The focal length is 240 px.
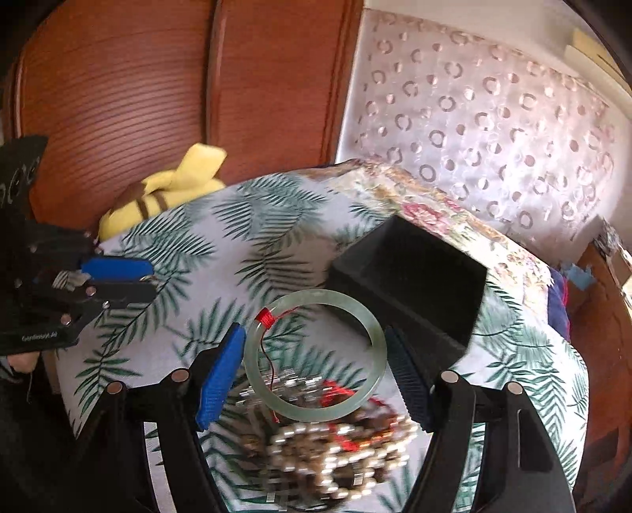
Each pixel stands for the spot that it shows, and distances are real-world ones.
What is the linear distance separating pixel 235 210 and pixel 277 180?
0.427 feet

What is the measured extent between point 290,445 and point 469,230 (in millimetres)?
1220

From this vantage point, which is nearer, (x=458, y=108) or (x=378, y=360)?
(x=378, y=360)

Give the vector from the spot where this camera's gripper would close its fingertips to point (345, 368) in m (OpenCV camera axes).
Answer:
(0.023, 0.045, 0.052)

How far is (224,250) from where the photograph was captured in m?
0.267

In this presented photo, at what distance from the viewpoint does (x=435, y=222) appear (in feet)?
3.275

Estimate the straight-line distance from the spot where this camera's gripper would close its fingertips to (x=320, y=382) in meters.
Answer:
0.053

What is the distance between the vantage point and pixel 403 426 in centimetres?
13.9

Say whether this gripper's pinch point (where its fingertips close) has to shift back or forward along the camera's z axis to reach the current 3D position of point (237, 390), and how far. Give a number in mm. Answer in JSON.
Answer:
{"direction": "forward", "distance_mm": 28}

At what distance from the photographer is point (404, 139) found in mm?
1778

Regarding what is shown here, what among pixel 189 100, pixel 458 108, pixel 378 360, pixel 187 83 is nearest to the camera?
pixel 378 360

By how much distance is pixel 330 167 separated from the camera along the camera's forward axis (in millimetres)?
1209

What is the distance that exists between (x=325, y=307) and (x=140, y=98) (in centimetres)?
81.7

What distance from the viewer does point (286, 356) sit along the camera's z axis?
185mm

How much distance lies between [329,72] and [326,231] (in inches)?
44.22

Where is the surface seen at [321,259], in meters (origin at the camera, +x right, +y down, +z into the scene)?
(0.007, -0.008, 0.276)

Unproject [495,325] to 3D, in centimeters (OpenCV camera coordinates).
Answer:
(21.7, 7.1, 22.7)

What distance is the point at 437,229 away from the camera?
3.132 ft

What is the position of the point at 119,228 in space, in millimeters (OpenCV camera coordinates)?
(-426, -82, 399)

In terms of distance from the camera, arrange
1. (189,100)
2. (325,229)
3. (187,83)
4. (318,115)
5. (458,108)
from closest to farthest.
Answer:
(325,229)
(187,83)
(189,100)
(318,115)
(458,108)

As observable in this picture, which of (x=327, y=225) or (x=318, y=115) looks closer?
(x=327, y=225)

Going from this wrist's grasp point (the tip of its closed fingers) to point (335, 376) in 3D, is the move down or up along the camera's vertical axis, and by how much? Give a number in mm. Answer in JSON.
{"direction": "down", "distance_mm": 49}

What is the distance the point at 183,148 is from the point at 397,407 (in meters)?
0.929

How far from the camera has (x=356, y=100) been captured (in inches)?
72.10

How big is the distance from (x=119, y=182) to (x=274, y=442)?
0.858 metres

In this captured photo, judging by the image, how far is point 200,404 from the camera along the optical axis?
0.063m

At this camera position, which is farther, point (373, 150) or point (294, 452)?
point (373, 150)
